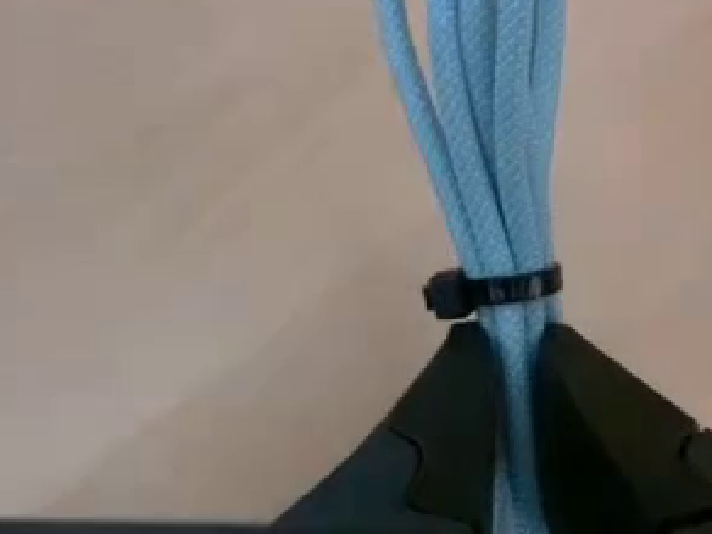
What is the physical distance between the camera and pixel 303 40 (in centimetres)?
15.4

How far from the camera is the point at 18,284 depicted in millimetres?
136

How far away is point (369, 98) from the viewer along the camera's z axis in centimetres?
15.3

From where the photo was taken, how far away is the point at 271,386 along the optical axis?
0.14 meters

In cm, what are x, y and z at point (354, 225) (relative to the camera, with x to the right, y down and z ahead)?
(0.0, -0.8, 14.7)

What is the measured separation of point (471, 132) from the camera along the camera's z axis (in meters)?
0.09

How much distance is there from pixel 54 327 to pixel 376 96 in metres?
0.07

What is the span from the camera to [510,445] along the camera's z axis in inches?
3.43

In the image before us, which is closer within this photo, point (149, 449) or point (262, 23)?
point (149, 449)

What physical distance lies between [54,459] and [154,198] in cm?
4.6

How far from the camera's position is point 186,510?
0.13m

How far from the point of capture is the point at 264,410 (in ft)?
0.45

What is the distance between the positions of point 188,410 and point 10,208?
0.151 feet

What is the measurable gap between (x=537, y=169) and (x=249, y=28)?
80 mm

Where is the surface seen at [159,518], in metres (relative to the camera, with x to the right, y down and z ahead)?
(-0.031, 0.040, 0.131)

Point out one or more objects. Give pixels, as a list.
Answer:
- bundled light-blue cord (496,91)

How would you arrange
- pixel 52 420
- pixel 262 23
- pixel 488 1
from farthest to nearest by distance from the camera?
1. pixel 262 23
2. pixel 52 420
3. pixel 488 1
